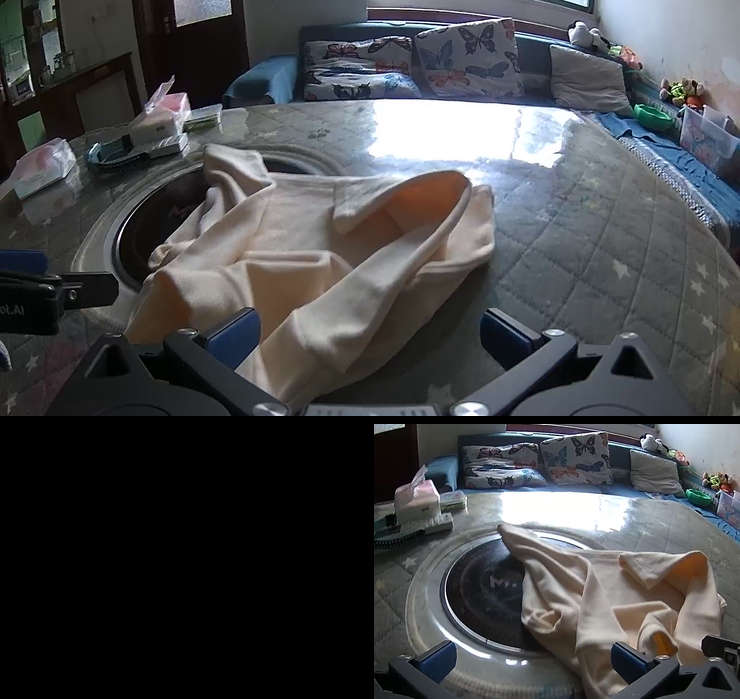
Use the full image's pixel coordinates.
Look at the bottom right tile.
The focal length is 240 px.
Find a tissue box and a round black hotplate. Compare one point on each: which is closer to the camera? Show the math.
Tissue box: at (416, 499), depth ≈ 38.8 cm
Round black hotplate: at (484, 590), depth ≈ 29.6 cm
Depths: 29.6 < 38.8
Closer to the camera: round black hotplate
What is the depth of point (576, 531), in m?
0.429
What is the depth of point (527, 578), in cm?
30.8
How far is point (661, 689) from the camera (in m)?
0.073
